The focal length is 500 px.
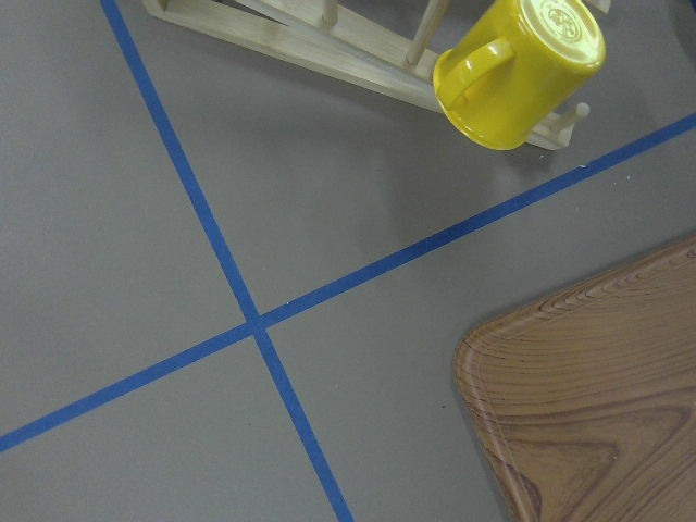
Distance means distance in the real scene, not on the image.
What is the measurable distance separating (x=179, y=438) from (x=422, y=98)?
294mm

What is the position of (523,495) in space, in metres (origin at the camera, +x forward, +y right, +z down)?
(0.353, 0.123, 0.163)

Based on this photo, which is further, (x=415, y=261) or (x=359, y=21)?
(x=415, y=261)

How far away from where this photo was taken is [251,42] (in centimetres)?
35.1

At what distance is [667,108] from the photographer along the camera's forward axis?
37.8cm

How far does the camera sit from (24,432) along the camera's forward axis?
0.35m

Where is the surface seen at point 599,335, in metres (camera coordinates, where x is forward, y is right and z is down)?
(0.357, 0.178, 0.051)

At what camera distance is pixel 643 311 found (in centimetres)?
35.8

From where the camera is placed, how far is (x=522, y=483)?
13.92 inches

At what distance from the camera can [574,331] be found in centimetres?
35.6

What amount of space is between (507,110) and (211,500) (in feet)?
1.06

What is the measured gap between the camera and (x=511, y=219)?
0.37m

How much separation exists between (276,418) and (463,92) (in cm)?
24.7

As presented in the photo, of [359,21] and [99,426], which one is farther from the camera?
[99,426]

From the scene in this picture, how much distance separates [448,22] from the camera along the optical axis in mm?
368

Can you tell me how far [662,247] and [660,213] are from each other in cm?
2.5

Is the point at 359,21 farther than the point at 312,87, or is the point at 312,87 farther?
the point at 312,87

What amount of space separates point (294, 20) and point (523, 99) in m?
0.14

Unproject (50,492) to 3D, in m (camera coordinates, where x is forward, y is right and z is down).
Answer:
(0.351, -0.208, 0.160)

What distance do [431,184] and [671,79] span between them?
201mm

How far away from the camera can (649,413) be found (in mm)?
357
